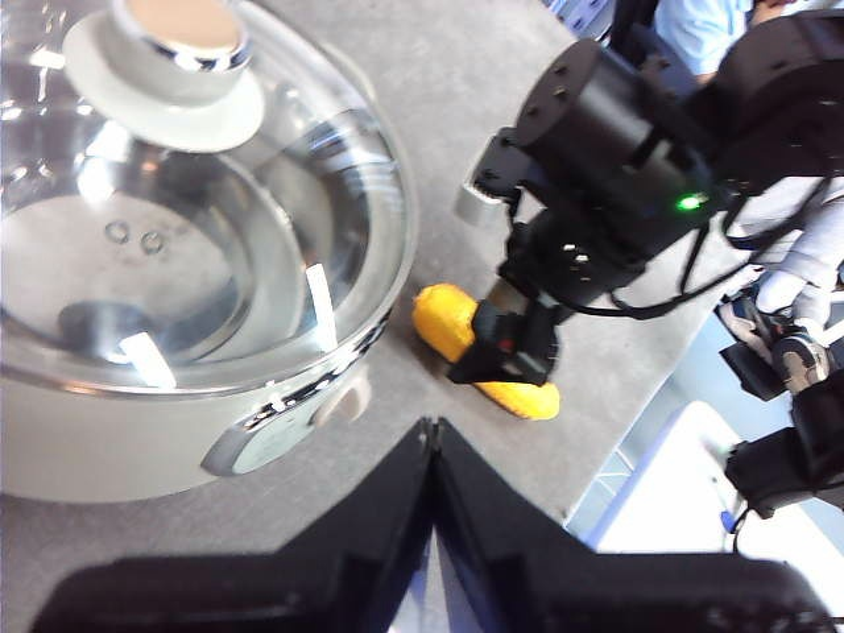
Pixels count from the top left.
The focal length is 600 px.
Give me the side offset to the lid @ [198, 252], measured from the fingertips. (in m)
left by 0.138 m
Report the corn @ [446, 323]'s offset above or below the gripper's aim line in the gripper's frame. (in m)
down by 0.080 m
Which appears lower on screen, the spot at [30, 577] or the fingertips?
the spot at [30, 577]
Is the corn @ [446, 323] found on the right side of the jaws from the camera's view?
yes
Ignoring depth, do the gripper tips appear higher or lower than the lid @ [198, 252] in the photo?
lower
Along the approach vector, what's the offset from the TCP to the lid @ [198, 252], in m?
0.231 m
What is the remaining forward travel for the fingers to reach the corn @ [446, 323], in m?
0.278 m
